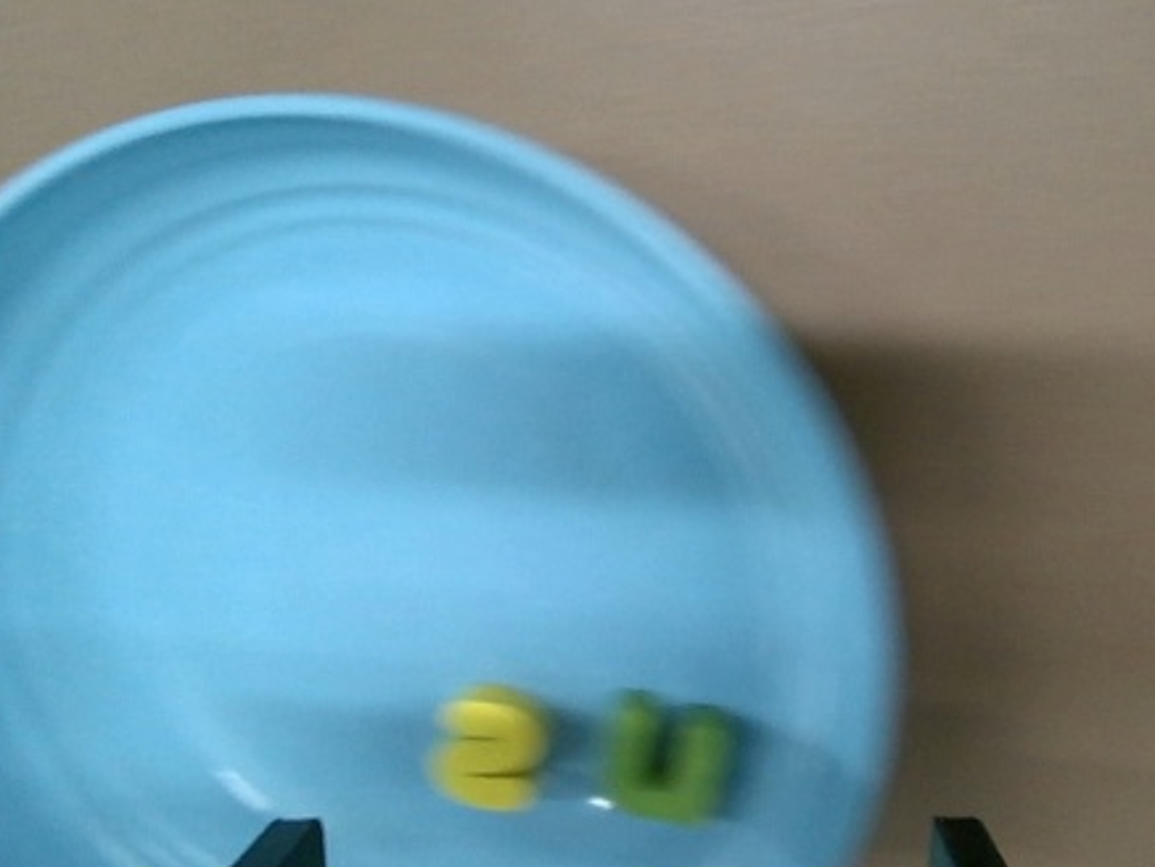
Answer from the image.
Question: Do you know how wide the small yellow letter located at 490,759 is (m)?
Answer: around 0.019 m

